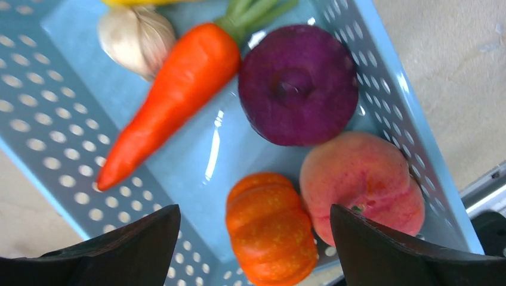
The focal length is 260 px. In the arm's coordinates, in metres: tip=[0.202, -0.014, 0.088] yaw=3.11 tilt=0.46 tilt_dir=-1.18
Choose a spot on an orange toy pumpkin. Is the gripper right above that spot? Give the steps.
Orange toy pumpkin: at (268, 220)
Spot straight below the gripper: (261, 189)
Gap right in the image ≈ 0.007 m
Gap up in the image ≈ -0.014 m
Image right, in the arm's axes = (cos(yaw), sin(yaw)) = (cos(3.11), sin(3.11)) = (-1.000, 0.032)
Image up, in the arm's axes = (-sin(yaw), cos(yaw)) = (-0.032, -1.000)
Move = gap right × image right + gap up × image up = 0.007 × (-1.000, 0.032) + (-0.014) × (-0.032, -1.000) = (-0.007, 0.014) m
Goal = tip + move = (0.202, -0.014) + (-0.007, 0.014) = (0.195, 0.000) m
Length of the move = √((-0.007)² + 0.014²) = 0.016 m
Lined up (within 0.02 m)? 0.016 < 0.02, so yes
